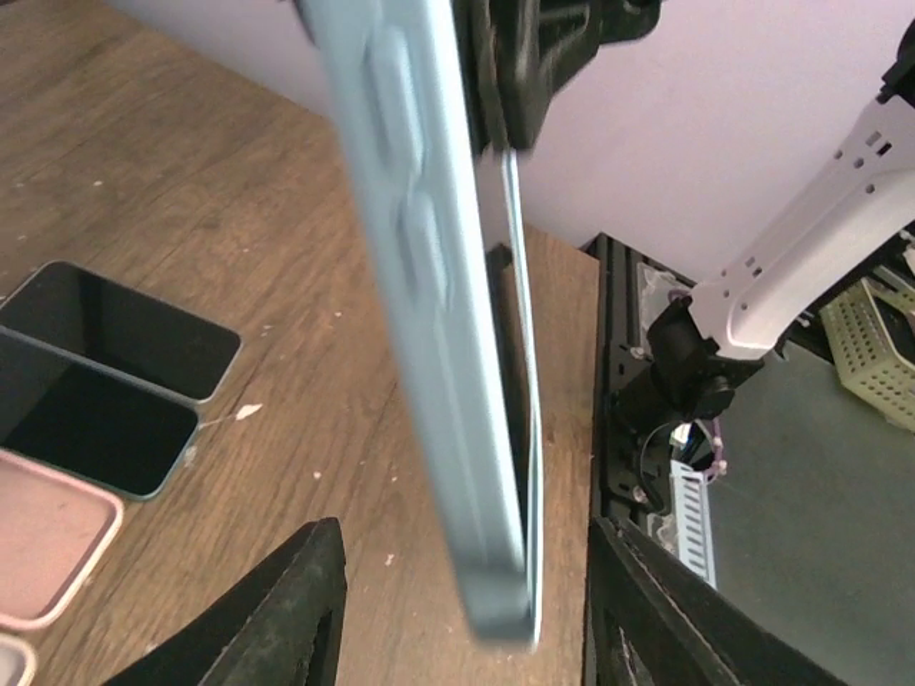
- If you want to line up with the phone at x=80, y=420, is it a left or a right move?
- left
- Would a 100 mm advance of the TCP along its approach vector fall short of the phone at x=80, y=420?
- yes
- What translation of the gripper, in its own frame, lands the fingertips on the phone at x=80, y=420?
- left by 241 mm / down by 116 mm / forward by 224 mm
